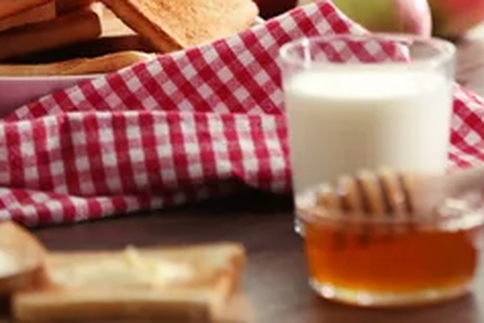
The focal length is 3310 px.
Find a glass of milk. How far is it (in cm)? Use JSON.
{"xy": [366, 109], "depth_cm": 138.7}
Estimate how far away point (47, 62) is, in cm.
163.8
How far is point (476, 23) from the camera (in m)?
1.817
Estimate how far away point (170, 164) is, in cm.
150.2
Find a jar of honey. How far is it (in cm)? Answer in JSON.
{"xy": [393, 252], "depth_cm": 137.3}
